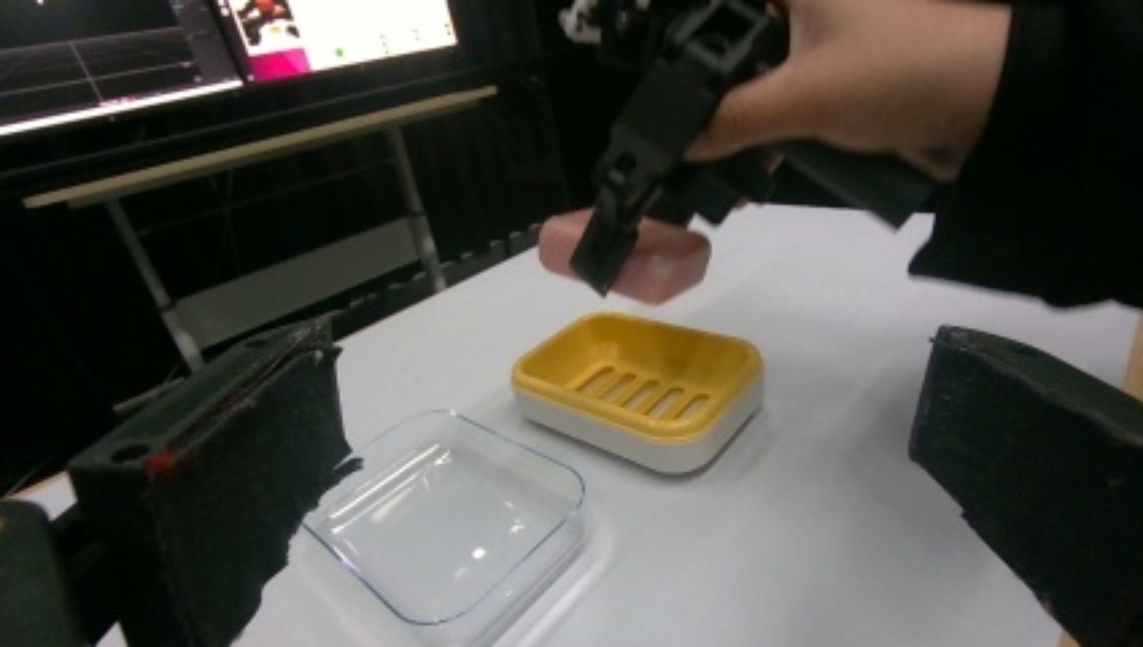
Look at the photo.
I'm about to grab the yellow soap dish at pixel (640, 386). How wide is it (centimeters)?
About 13.8 cm
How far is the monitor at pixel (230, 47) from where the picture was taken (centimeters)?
About 150.0 cm
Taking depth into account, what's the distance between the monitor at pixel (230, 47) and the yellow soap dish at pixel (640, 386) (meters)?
About 1.653 m
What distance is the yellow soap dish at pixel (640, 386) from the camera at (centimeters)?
About 35.5 cm
